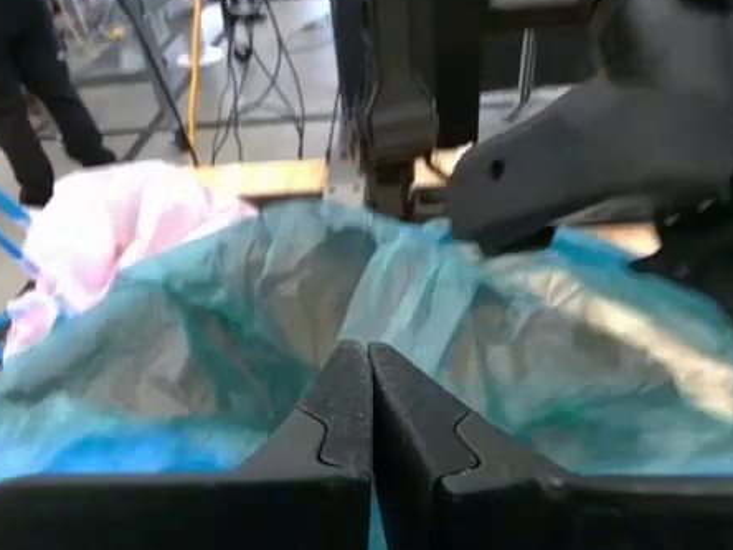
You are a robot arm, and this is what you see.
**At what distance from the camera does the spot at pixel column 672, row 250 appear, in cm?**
16.8 cm, roughly.

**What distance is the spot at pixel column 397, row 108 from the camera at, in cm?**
It's 52.2 cm away.

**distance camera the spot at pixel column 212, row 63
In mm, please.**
Roughly 3046 mm from the viewpoint.

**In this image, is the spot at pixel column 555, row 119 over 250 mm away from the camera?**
Nope

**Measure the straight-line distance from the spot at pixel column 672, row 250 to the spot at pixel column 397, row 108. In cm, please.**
They're about 39.1 cm apart.

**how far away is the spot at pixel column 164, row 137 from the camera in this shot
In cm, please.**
It's 260.8 cm away.

